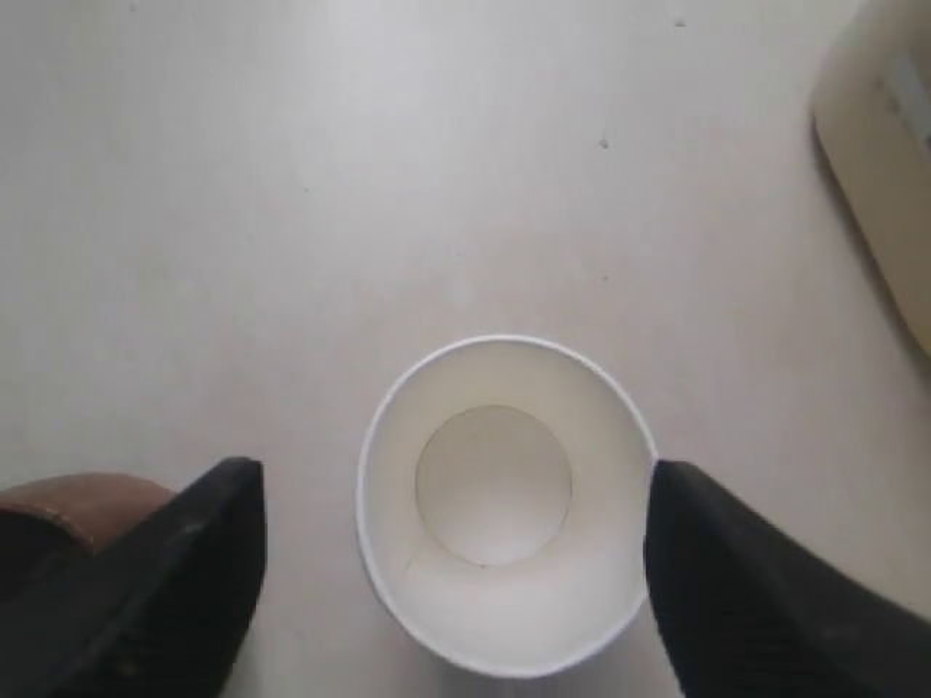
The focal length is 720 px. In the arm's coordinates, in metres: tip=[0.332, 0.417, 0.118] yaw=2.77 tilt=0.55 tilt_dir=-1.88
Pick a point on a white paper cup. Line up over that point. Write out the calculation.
White paper cup: pixel (505, 464)
Spot straight below the gripper: (467, 482)
Error right in the image ≈ 0.013 m
Error up in the image ≈ 0.007 m
Image right, in the arm's axes = (cos(yaw), sin(yaw)) = (cos(2.77), sin(2.77)) = (-0.932, 0.363)
Image up, in the arm's axes = (-sin(yaw), cos(yaw)) = (-0.363, -0.932)
Move = error right · image right + error up · image up = 0.013 · (-0.932, 0.363) + 0.007 · (-0.363, -0.932) = (-0.015, -0.002) m
Goal = tip + move = (0.332, 0.417) + (-0.015, -0.002) = (0.317, 0.415) m
Distance to move = √((-0.015)² + (-0.002)²) = 0.015 m
Lined up before the move (within 0.02 m)? 0.015 < 0.02, so yes
